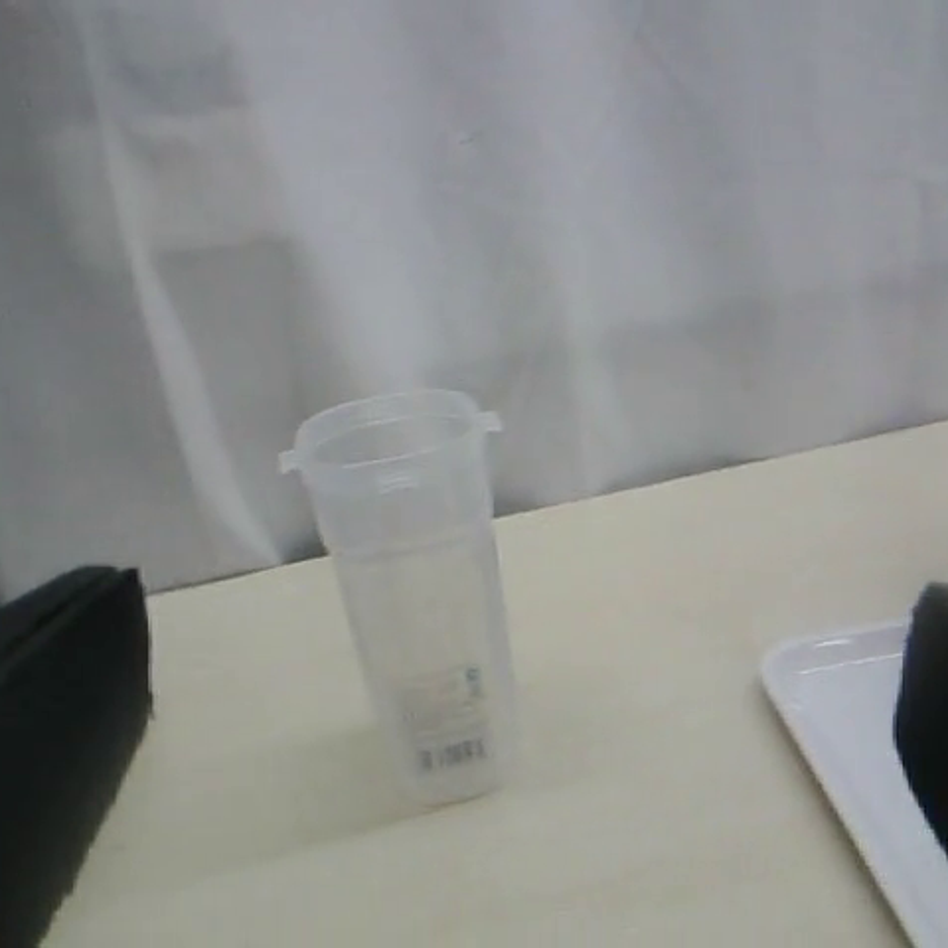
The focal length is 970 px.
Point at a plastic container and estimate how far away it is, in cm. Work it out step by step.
Pixel: (411, 595)
Edge pixels: (387, 395), (409, 788)
Size in pixels = sqrt((409 - 387)^2 + (788 - 395)^2) = 394 px
Real size ≈ 17.2 cm
Distance from the camera = focal length * real size / size in pixels = 970 * 17.2 / 394 = 42.3 cm
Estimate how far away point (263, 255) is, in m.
0.582
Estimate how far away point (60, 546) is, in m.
0.621
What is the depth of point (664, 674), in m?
0.494
